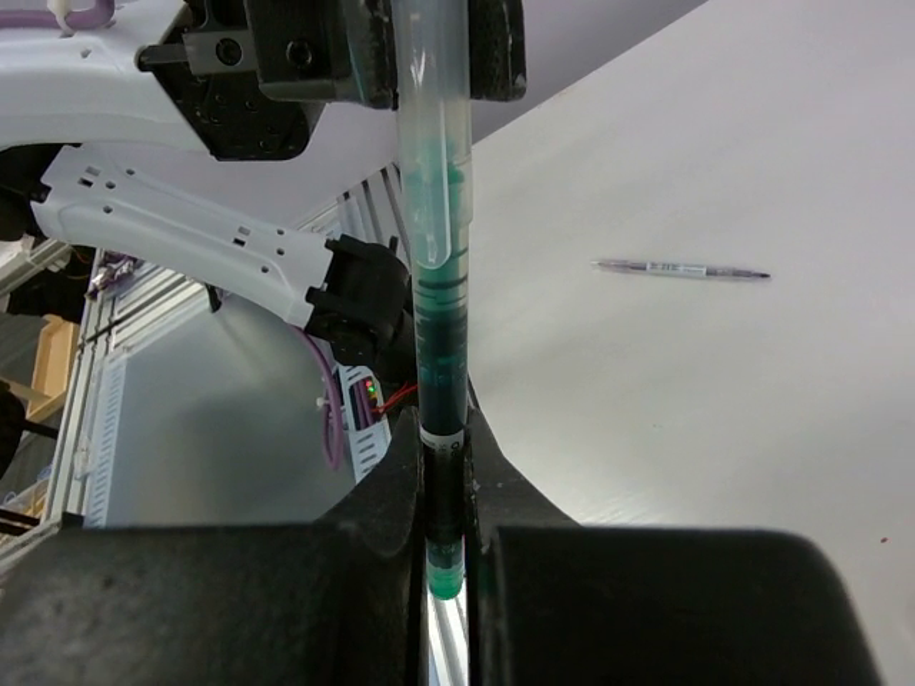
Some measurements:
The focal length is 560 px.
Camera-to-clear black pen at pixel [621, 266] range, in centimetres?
approximately 49.7 cm

